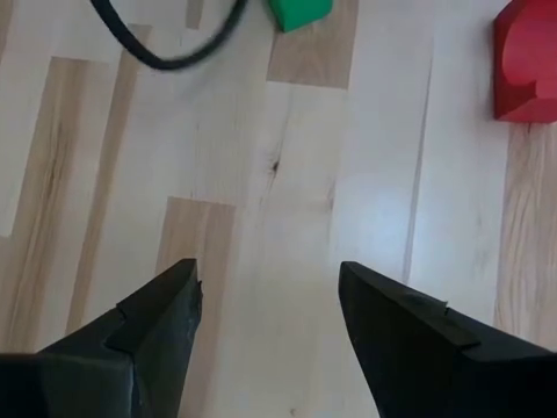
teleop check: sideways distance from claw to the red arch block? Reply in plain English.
My estimate is 5.1 inches to the right.

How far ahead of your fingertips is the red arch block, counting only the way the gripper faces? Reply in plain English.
3.3 inches ahead.

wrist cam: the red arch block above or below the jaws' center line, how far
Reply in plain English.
A correction of 1.7 inches up.

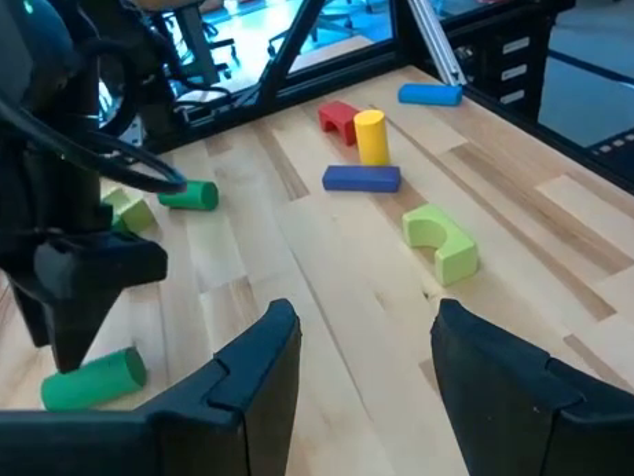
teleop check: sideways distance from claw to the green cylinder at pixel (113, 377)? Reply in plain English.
My estimate is 6.1 inches to the left.

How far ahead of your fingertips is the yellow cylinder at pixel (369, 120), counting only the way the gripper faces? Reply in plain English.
13.9 inches ahead.

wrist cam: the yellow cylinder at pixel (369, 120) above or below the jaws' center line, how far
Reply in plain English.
A correction of 0.9 inches up.

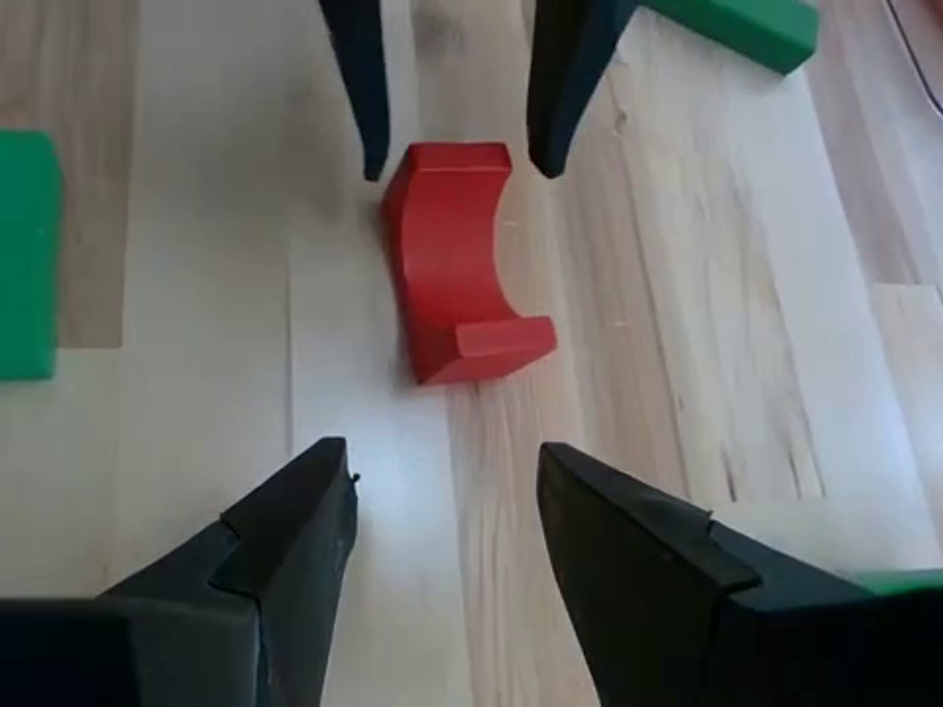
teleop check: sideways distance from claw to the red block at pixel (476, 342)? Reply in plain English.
My estimate is 0.4 inches to the right.

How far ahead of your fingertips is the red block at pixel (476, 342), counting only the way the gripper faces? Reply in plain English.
2.1 inches ahead.

